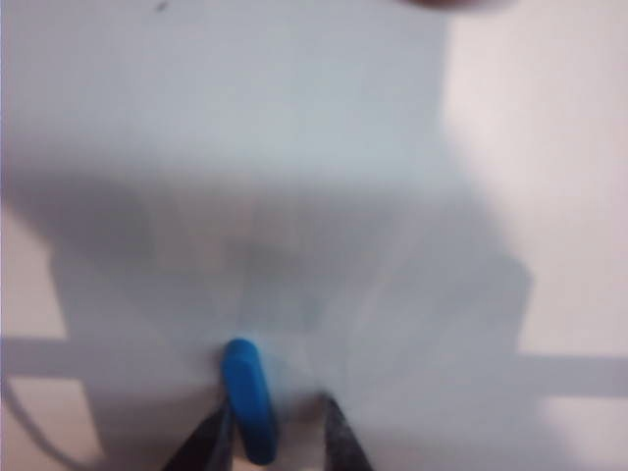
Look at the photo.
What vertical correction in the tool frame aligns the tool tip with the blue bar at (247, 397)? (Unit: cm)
You need 0.6 cm up.

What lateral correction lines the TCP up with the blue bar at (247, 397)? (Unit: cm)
0.6 cm left, roughly.

